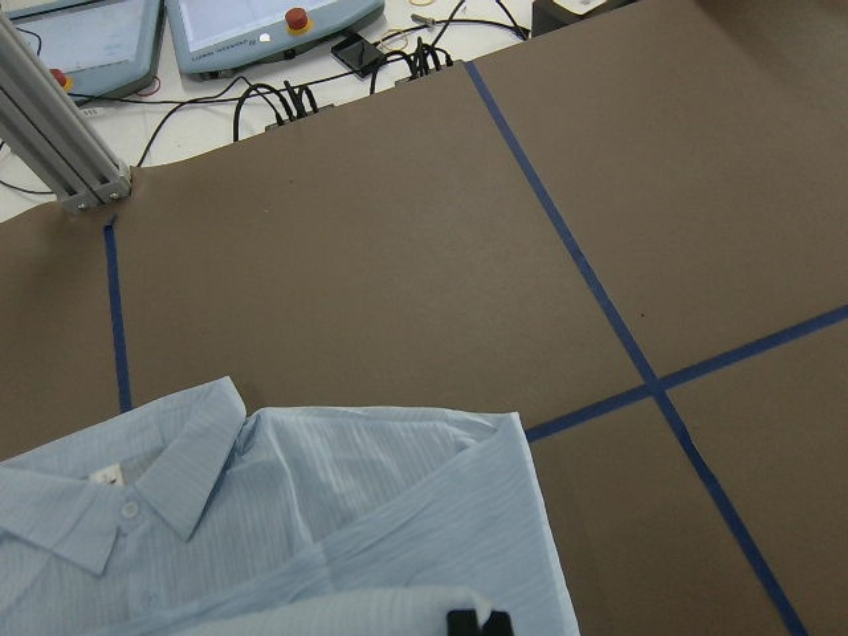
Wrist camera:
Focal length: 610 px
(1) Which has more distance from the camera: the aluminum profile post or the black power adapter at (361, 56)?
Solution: the black power adapter
